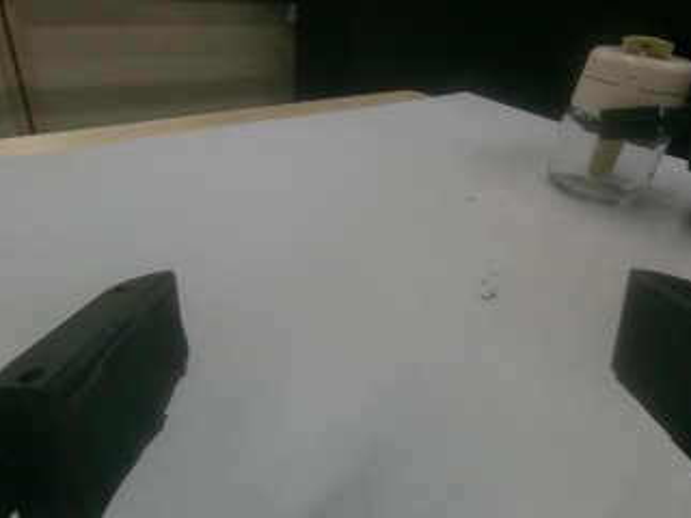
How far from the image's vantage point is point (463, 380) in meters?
0.206

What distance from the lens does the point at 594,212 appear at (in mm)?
378

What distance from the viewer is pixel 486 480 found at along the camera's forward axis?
0.546 ft

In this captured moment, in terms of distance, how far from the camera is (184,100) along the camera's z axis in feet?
5.306

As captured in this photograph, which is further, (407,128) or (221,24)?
(221,24)

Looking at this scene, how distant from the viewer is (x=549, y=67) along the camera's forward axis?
0.778 metres

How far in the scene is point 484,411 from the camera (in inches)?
7.60

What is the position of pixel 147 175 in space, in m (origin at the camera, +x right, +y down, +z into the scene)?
(-0.144, -0.061, 0.343)

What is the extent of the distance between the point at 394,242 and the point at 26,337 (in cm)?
20.0

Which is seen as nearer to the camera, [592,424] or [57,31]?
[592,424]

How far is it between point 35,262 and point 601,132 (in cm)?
38.5

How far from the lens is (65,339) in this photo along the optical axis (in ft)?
0.214

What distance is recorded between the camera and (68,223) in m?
0.278

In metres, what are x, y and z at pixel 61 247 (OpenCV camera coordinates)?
(-0.155, -0.006, 0.257)

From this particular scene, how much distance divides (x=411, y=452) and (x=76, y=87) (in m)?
1.534

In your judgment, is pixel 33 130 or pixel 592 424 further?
pixel 33 130

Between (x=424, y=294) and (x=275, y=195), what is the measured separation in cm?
13.9
